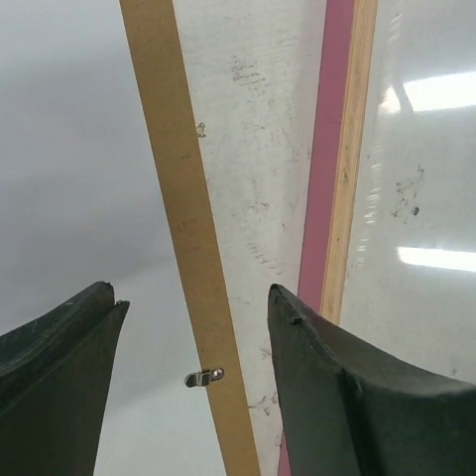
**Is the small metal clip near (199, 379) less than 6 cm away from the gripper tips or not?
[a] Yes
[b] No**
[b]

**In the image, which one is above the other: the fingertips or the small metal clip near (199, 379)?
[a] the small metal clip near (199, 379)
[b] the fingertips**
[b]

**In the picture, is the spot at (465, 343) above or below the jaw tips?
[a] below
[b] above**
[a]

